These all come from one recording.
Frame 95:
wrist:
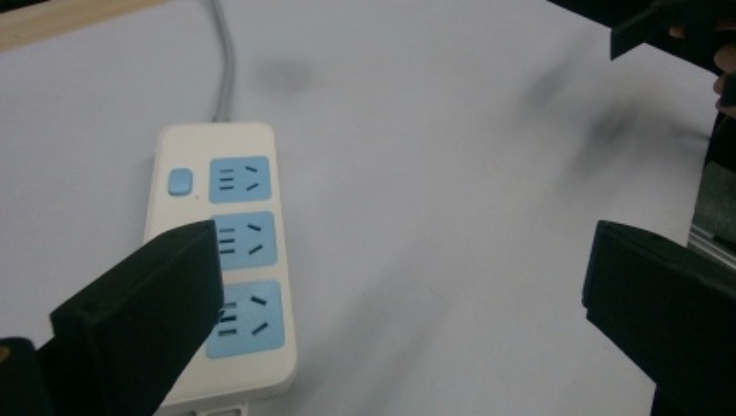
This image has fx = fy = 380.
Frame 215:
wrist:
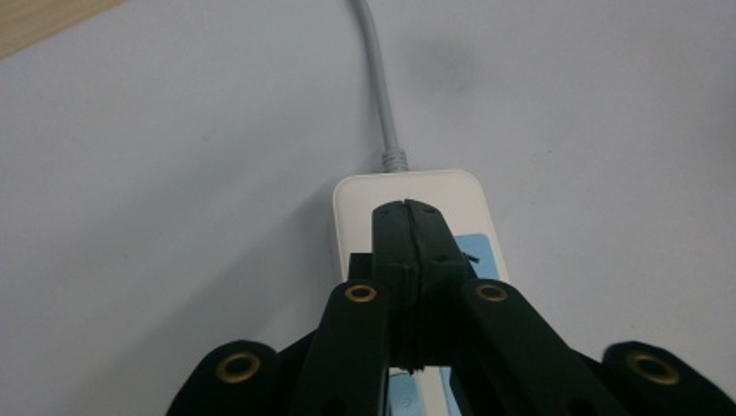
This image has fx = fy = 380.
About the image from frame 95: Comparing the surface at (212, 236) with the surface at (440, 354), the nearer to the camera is the surface at (212, 236).
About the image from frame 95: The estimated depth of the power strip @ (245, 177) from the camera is 22.2 centimeters.
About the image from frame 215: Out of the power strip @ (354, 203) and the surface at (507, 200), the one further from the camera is the surface at (507, 200).
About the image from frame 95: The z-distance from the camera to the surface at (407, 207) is 26.5 centimeters.
